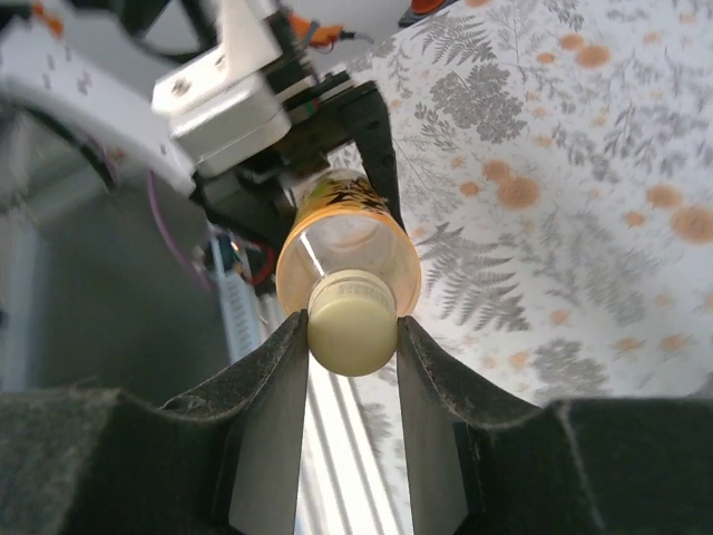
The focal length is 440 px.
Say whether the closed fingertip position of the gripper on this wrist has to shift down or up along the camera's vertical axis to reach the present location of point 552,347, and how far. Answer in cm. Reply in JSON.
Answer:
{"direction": "down", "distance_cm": 6.0}

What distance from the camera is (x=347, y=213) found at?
17.7cm

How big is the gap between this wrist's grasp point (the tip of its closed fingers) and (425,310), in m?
0.340

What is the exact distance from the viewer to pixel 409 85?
63.8cm

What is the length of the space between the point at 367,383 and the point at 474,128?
0.348 metres

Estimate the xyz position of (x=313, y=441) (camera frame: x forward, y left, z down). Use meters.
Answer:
(0.456, 0.047, 0.184)

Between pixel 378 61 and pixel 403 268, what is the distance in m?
0.590

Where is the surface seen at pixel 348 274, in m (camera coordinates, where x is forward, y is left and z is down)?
(0.154, 0.004, 0.003)

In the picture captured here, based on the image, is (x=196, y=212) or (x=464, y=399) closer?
(x=464, y=399)

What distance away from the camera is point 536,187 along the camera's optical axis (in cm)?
50.1

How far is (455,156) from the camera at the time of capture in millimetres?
556

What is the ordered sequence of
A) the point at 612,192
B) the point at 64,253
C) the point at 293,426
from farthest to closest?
the point at 64,253, the point at 612,192, the point at 293,426

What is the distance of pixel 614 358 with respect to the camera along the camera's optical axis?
40.0 centimetres

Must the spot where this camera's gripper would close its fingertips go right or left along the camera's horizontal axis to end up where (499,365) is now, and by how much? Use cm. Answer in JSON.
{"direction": "right", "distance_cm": 14.1}

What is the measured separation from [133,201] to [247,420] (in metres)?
0.765

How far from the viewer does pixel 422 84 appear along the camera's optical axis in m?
0.629

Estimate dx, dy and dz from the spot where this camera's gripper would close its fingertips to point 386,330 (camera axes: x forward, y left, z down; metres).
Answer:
(-0.007, -0.011, 0.002)

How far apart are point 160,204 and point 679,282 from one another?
69.4 cm

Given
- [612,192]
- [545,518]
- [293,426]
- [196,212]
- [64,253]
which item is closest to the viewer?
[545,518]

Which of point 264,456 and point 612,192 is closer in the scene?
point 264,456

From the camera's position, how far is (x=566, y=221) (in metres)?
0.472

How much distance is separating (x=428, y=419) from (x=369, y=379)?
39.3cm

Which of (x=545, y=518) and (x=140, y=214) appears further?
(x=140, y=214)

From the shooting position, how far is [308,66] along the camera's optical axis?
6.60 inches

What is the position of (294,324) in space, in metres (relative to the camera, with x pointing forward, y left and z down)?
(0.130, 0.019, 0.017)

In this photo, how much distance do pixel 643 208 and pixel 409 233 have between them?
0.248 meters

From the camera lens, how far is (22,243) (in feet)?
2.545
